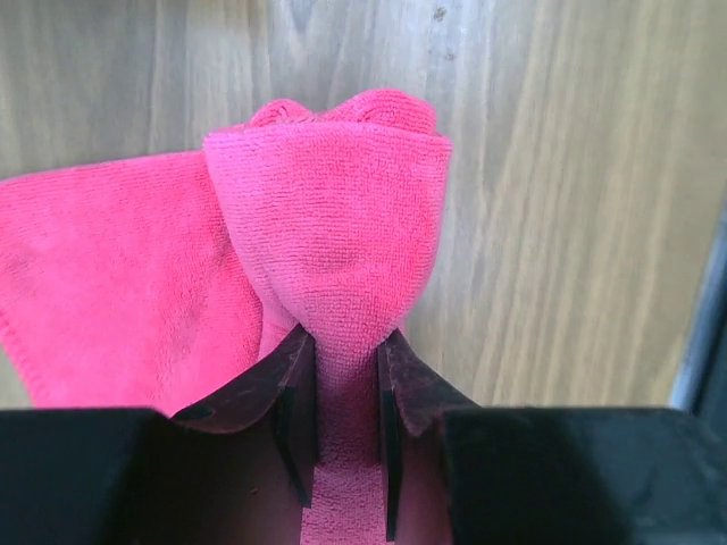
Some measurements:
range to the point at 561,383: 19.8 cm
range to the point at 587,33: 16.1 cm
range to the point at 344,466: 12.6 cm
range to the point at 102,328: 14.9 cm
